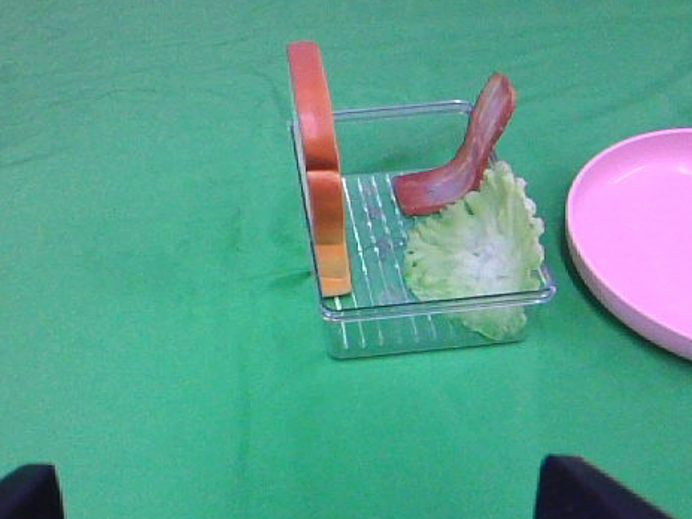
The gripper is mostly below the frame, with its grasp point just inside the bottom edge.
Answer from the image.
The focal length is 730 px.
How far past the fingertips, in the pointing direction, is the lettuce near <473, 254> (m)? 0.365 m
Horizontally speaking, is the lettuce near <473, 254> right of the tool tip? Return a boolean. true
